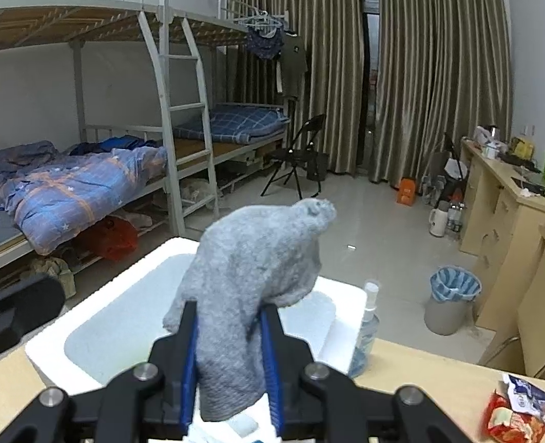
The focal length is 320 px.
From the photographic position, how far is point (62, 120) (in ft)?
6.257

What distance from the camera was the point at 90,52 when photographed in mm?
1954

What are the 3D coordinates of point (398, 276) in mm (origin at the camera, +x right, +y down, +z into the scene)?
(782, 327, 1811)

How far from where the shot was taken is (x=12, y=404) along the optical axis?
0.220 meters

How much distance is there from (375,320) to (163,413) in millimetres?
282

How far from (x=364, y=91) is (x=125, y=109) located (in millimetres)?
2518

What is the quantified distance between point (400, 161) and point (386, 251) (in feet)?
4.811

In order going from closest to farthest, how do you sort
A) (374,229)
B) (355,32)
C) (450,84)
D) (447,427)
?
(447,427) < (374,229) < (450,84) < (355,32)

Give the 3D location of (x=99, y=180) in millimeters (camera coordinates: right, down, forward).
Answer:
(-759, -186, 1236)

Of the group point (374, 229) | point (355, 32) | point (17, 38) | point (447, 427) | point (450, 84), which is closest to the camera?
point (447, 427)

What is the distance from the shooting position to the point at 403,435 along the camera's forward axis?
0.190ft

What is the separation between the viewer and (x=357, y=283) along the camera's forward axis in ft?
5.693

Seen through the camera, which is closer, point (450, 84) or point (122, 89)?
point (122, 89)

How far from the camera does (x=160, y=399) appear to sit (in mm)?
69

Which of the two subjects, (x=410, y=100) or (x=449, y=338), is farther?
(x=410, y=100)

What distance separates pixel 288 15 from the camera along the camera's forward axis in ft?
9.819

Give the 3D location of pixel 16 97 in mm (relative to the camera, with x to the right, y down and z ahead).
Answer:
(-1707, -886, 1492)

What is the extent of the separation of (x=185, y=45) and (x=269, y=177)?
5.466ft

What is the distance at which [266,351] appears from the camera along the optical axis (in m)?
0.098

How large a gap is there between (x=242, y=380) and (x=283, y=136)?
353.1 cm

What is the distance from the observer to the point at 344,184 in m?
3.288

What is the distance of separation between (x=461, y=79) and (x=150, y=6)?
2.891m
